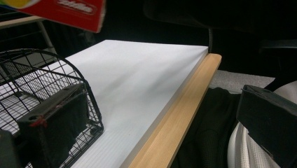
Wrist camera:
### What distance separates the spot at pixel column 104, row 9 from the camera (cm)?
22.1

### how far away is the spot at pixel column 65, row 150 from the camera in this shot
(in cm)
6.8

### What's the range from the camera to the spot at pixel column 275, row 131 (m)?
0.069

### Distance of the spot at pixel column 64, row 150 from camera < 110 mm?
Yes.

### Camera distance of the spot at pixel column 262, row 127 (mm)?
75

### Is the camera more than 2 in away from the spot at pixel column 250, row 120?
Yes.

